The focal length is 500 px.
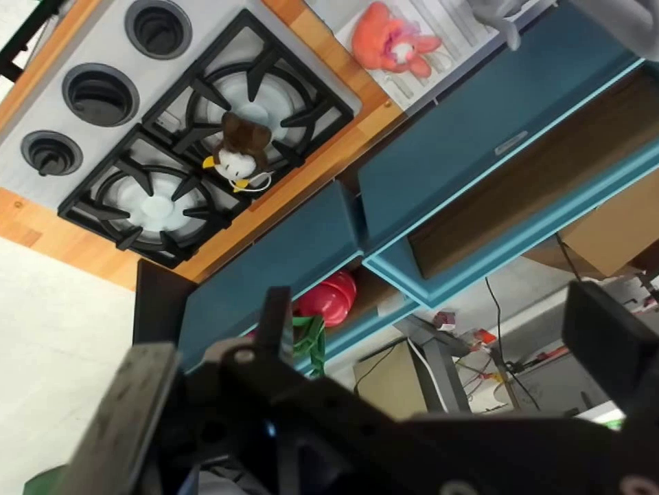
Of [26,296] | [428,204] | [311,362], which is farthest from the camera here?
[26,296]

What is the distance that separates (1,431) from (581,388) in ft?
6.890

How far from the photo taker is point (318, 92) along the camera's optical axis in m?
0.440

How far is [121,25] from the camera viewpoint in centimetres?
38.5

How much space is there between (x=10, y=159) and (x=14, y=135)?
0.093 ft

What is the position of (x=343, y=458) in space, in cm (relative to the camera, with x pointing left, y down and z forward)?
(-0.2, 3.3, 7.9)

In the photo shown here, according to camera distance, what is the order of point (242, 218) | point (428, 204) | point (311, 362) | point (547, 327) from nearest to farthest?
point (428, 204) < point (311, 362) < point (242, 218) < point (547, 327)

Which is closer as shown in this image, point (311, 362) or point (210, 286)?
point (311, 362)

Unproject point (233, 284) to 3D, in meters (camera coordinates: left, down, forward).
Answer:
(0.101, 0.039, 0.536)

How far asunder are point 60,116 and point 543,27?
1.324ft

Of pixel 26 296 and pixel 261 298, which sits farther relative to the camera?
pixel 26 296

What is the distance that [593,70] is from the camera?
33.5 centimetres

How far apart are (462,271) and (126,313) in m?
1.343

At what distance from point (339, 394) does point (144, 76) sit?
39.4 centimetres

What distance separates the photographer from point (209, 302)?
0.553 meters

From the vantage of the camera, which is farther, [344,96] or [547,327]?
[547,327]

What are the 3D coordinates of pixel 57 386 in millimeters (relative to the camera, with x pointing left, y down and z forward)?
(947, 485, 1790)

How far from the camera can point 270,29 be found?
403 mm

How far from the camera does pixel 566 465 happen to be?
0.082 m

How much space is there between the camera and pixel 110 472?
0.264 feet

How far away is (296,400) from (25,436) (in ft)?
7.736

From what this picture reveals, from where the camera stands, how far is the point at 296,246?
1.581 ft

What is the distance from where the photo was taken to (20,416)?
6.229 ft
